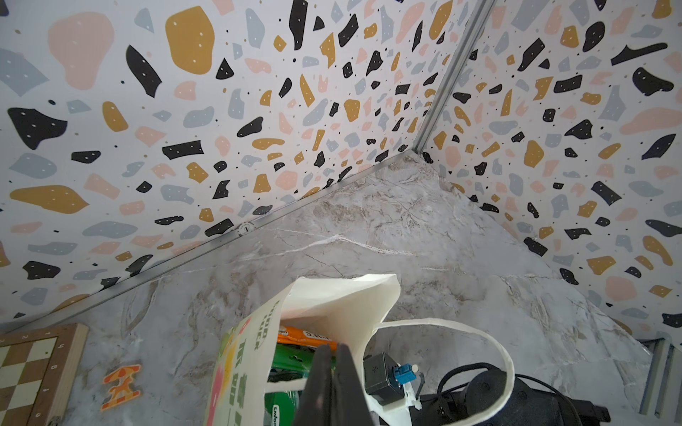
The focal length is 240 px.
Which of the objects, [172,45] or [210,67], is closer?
[172,45]

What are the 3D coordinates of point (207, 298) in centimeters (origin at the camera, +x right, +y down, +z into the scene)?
(-23.8, 12.5, 43.7)

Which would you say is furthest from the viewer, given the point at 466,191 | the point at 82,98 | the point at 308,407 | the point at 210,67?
the point at 466,191

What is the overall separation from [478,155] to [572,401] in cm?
61.2

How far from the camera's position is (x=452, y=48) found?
602 millimetres

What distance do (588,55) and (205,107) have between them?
719 millimetres

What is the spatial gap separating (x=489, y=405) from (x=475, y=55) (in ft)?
2.364

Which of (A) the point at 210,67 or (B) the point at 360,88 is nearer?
(A) the point at 210,67

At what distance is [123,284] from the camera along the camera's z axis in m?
0.442

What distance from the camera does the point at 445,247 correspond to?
1.913 ft

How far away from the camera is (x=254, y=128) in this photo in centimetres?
41.5

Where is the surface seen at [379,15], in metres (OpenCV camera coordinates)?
(0.074, -0.343, 0.417)

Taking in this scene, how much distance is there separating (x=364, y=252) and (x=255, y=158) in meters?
0.295

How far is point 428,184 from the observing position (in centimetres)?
70.8

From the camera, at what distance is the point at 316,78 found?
1.393 ft

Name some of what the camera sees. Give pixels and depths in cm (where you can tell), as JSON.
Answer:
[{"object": "small orange scrap", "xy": [121, 384], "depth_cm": 34.7}, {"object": "wooden chessboard", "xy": [36, 371]}]

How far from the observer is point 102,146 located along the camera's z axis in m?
0.298

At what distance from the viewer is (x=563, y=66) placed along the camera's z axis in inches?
19.87
